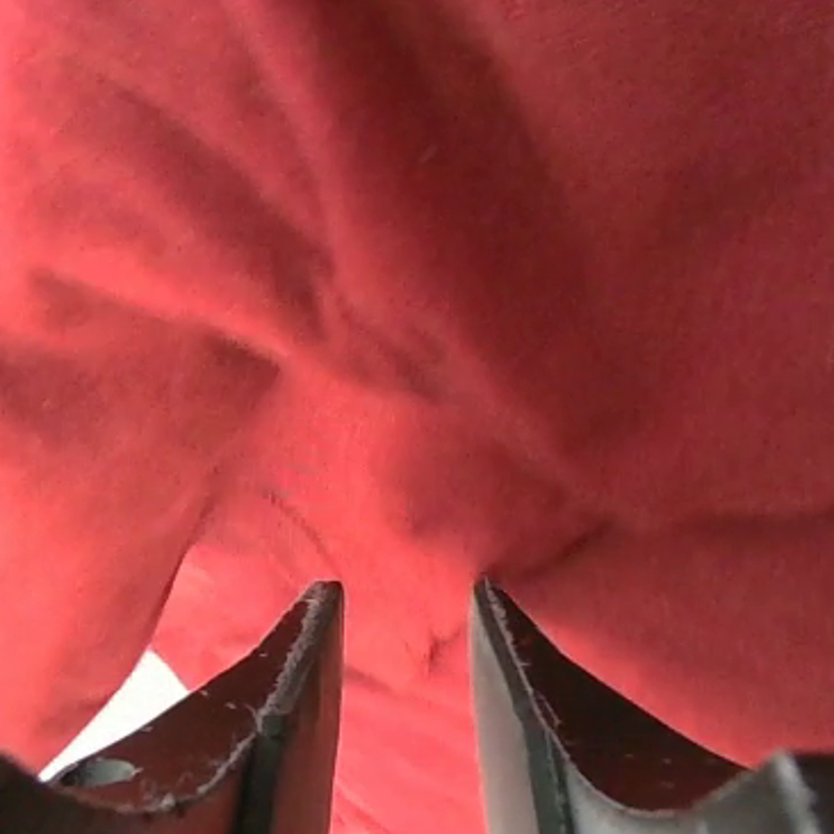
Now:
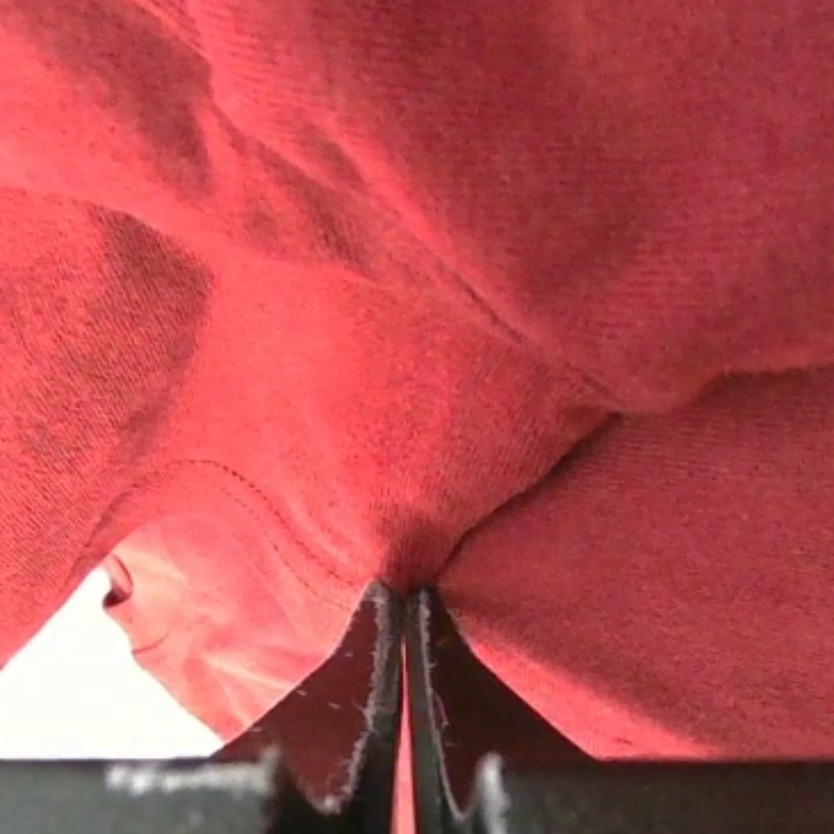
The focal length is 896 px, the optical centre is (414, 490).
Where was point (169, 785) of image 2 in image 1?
on the gripper
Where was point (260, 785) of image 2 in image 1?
on the gripper
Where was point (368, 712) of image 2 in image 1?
on the gripper
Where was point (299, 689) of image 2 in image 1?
on the gripper
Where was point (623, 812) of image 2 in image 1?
on the gripper
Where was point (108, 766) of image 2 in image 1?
on the gripper
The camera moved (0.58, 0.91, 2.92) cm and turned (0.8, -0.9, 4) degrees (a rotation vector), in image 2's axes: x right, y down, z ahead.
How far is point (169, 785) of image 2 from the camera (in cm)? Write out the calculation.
Match in image 1: it moves with the camera, so can't triangulate
Depth by eye ≈ 3.4 cm
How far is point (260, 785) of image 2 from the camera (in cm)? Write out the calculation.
Match in image 1: it moves with the camera, so can't triangulate
Depth by eye ≈ 3.6 cm
